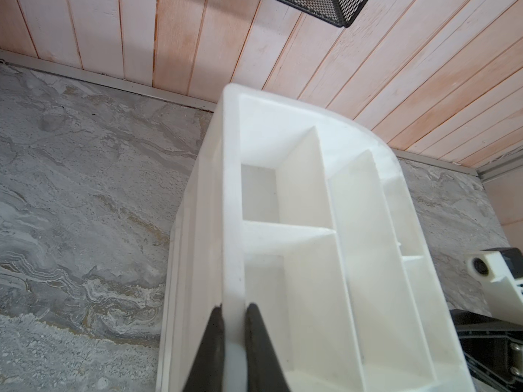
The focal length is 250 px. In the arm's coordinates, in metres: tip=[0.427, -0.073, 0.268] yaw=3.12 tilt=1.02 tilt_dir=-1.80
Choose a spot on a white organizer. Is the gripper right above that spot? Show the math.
White organizer: at (309, 185)
Going straight down, the gripper lands at: (235, 315)
Offset right in the picture ~ 0.067 m
Offset up in the picture ~ 0.077 m
Picture right, in the arm's axes = (cos(yaw), sin(yaw)) = (cos(3.12), sin(3.12)) = (-1.000, 0.022)
Picture up, in the arm's axes = (-sin(yaw), cos(yaw)) = (-0.022, -1.000)
Move = offset right * picture right + offset up * picture up = 0.067 * (-1.000, 0.022) + 0.077 * (-0.022, -1.000) = (-0.069, -0.076) m
Target = tip + move = (0.427, -0.073) + (-0.069, -0.076) = (0.358, -0.149) m
Length of the move = sqrt((-0.069)**2 + (-0.076)**2) = 0.103 m
Lined up (within 0.02 m)? 0.103 >= 0.02, so no
